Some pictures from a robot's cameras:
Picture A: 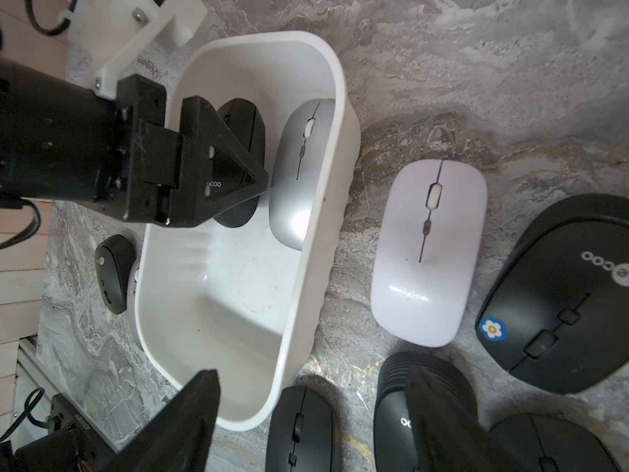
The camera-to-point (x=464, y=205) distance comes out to 15.3 cm.
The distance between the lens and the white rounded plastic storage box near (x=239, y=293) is 26.1 cm.
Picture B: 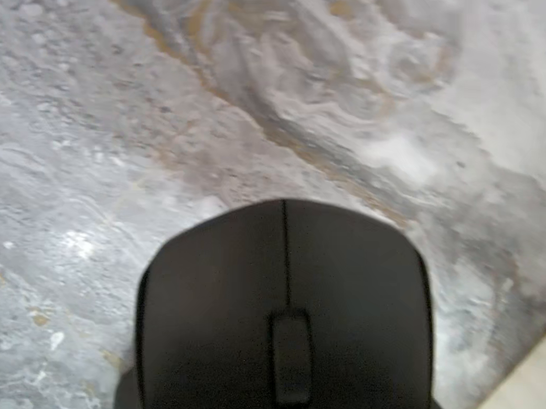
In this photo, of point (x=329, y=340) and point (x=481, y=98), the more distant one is point (x=481, y=98).
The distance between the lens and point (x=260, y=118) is 13.2 cm.
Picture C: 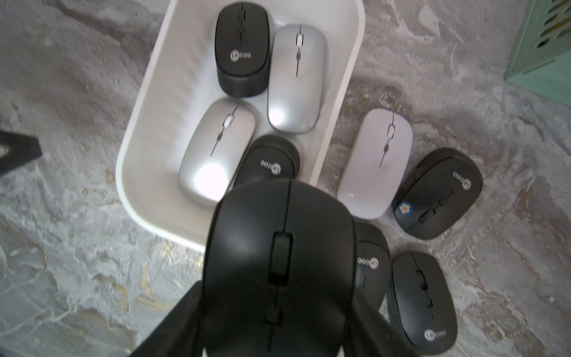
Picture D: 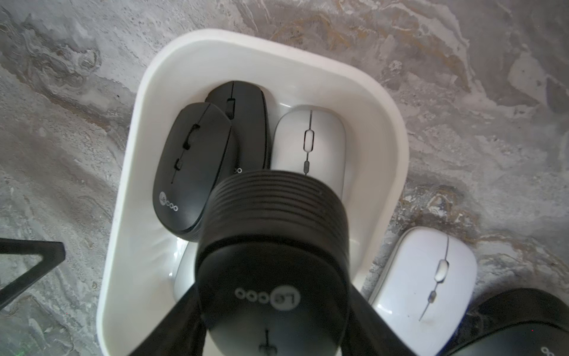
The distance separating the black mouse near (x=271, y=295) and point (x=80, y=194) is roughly 26.7 cm.
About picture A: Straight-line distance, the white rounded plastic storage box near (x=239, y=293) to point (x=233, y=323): 2.9 cm.
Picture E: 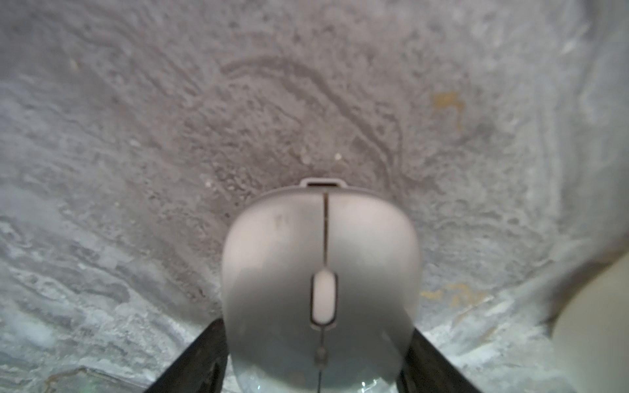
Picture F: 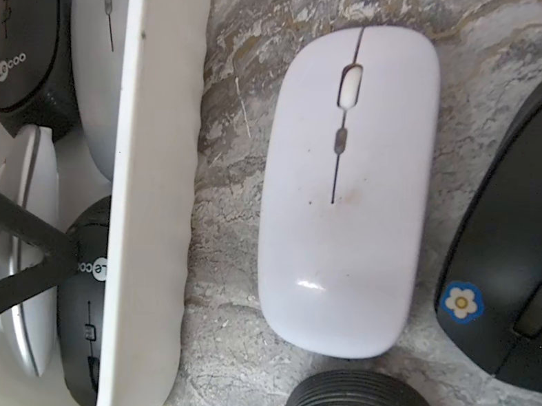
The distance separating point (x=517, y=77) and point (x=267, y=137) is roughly 9.1 cm.
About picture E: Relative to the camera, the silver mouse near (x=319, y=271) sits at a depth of 5.3 cm.
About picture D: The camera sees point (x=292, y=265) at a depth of 6.1 cm.
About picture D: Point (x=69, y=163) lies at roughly 22.0 cm from the camera.
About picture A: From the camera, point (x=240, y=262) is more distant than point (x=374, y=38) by 5.5 cm.
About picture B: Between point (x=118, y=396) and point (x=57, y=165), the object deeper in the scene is point (x=118, y=396).
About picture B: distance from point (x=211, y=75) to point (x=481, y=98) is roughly 10.9 cm
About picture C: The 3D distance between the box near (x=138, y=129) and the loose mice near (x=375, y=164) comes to 22.3 cm.
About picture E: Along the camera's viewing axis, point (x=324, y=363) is 6.1 cm out.
